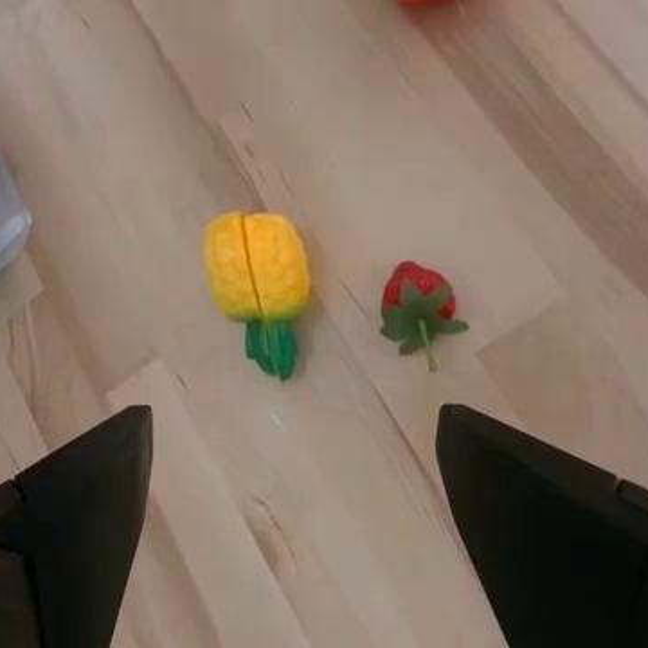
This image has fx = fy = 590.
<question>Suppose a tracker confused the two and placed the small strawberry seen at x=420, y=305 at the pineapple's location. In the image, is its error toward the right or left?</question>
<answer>Left</answer>
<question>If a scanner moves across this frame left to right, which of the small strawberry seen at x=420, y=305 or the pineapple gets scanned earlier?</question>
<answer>The pineapple</answer>
